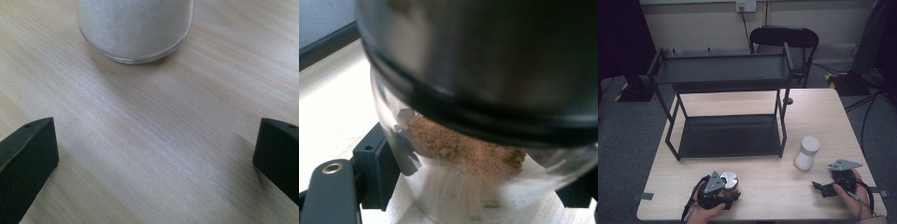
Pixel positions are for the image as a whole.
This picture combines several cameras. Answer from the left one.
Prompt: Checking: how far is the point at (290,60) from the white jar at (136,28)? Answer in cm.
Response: Around 13.1 centimeters, point to point.

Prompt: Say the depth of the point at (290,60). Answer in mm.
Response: 170 millimeters from the camera.

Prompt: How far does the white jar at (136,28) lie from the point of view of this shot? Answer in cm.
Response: Its depth is about 12.5 centimeters.

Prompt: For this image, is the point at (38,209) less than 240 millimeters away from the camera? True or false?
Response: True.

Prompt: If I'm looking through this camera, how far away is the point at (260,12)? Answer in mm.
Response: Looks like 195 millimeters.

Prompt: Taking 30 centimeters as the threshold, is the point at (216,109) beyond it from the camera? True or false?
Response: False.

